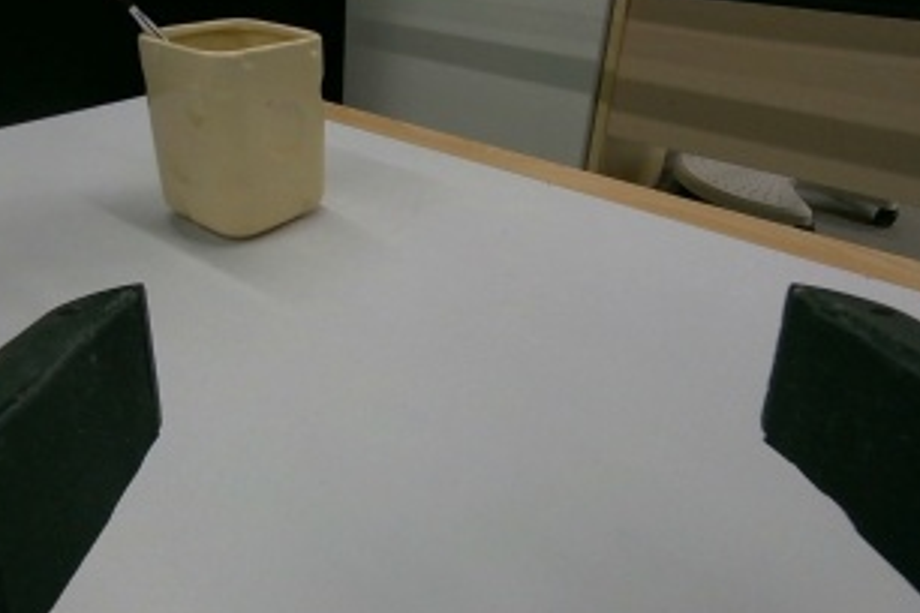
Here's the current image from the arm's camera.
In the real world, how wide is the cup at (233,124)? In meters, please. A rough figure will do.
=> 0.10 meters
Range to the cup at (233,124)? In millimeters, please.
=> 345 millimeters
